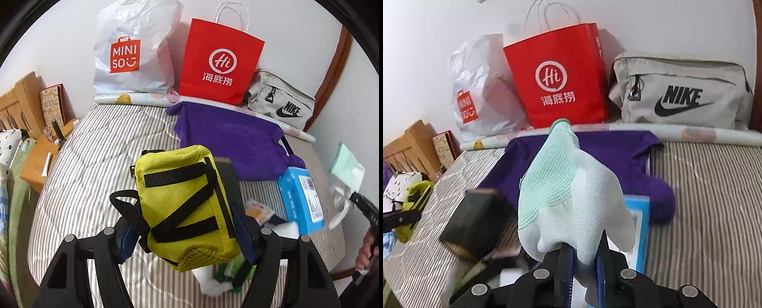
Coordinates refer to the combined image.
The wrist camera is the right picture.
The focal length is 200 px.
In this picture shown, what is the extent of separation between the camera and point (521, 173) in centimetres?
43.7

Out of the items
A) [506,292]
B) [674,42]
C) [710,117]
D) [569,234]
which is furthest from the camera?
[674,42]

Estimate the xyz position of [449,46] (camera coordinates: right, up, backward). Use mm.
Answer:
(-484, 446, -600)

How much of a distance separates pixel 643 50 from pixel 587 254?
1.833 ft

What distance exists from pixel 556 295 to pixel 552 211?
0.161ft

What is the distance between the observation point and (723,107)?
348mm

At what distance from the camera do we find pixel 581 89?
0.487 m

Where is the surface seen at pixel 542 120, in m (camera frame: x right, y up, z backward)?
(-0.088, 0.098, -0.581)

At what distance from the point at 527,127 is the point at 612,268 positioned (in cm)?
57.6

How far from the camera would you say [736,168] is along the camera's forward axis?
302 mm

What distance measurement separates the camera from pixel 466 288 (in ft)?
0.676

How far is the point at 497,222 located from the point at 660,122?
15.52 inches

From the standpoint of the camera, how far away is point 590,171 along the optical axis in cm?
10.2

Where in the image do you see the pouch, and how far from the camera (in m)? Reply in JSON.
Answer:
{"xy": [415, 203], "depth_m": 0.231}

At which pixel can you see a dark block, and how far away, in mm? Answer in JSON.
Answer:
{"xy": [473, 223], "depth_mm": 269}

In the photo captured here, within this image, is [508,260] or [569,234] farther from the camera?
[508,260]

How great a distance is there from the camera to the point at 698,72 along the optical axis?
1.191 feet

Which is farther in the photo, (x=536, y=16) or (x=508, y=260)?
(x=536, y=16)

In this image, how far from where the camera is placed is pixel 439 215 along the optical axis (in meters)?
0.405
